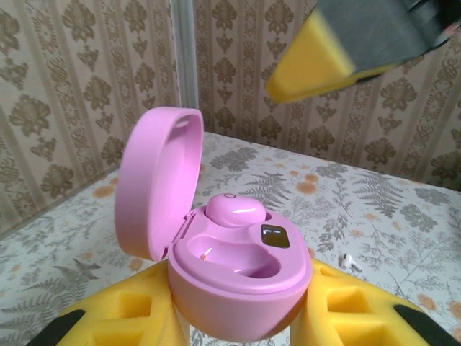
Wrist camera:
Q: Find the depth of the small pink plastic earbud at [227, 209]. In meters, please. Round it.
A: 0.09 meters
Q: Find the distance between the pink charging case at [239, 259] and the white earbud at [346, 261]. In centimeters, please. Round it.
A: 38 centimeters
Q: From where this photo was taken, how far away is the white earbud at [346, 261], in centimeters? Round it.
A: 40 centimeters
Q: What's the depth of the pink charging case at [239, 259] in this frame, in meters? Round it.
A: 0.08 meters
